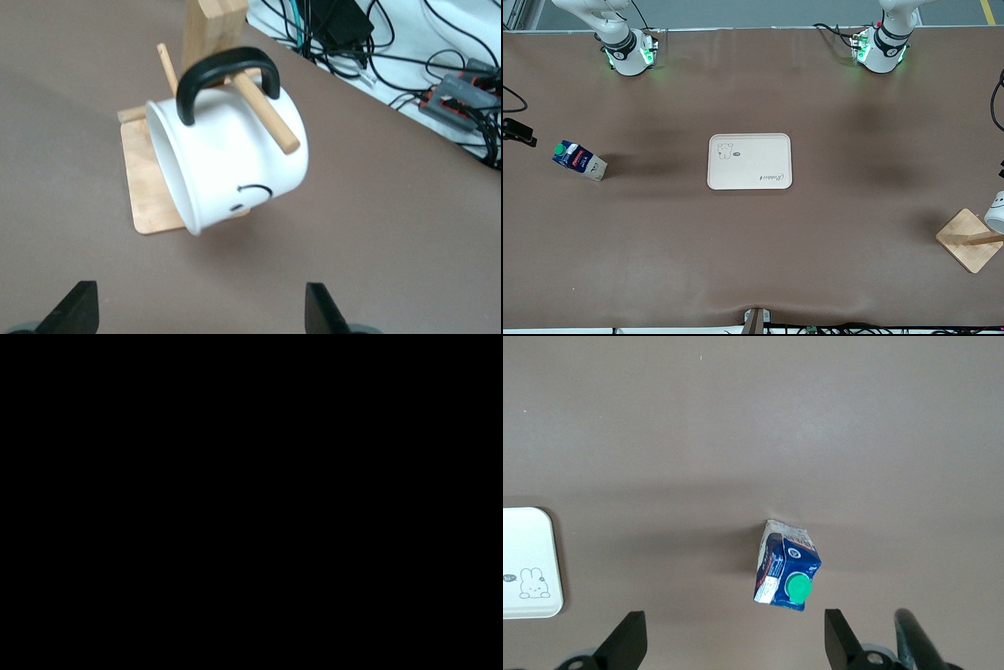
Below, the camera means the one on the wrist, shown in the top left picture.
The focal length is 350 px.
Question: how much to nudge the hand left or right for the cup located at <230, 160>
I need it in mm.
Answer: The sideways correction needed to align the end effector with the cup located at <230, 160> is 14 millimeters right.

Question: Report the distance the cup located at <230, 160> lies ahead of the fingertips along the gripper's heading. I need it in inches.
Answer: The cup located at <230, 160> lies ahead of the gripper tips, along the gripper axis, by 1.9 inches.

